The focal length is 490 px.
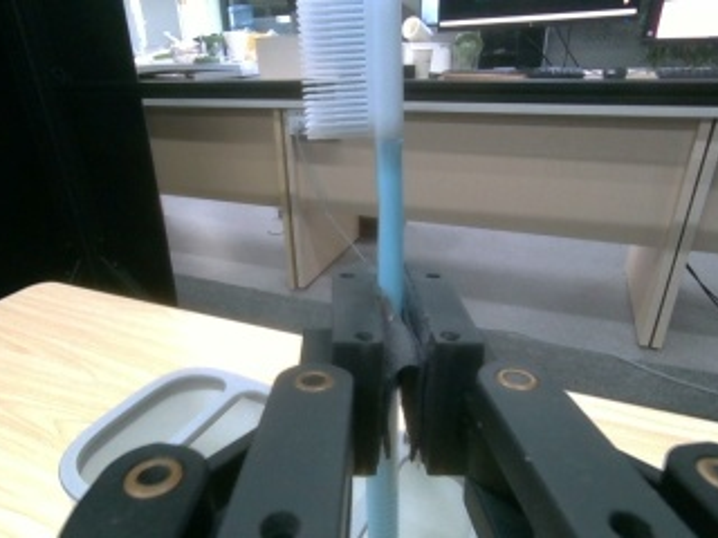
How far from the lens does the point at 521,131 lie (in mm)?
1351

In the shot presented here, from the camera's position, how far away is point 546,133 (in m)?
1.33

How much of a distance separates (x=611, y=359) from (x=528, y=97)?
0.96m

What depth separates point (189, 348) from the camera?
43.5cm

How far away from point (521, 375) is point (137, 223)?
56.19 inches

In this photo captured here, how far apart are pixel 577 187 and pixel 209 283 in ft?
4.62

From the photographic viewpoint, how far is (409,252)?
7.187ft

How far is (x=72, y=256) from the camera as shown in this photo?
4.619 ft

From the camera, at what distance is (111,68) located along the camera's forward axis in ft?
3.78

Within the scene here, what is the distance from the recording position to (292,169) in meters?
1.66

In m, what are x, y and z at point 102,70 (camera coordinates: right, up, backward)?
(-0.630, 0.487, -1.164)

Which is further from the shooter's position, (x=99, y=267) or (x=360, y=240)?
(x=360, y=240)

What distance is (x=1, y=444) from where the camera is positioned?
1.087ft

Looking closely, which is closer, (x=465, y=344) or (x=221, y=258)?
(x=465, y=344)

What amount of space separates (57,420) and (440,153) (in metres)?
1.28

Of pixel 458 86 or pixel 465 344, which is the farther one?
pixel 458 86

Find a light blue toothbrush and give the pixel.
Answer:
(382, 202)

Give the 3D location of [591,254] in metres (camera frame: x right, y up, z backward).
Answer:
(0.993, 0.062, -2.121)
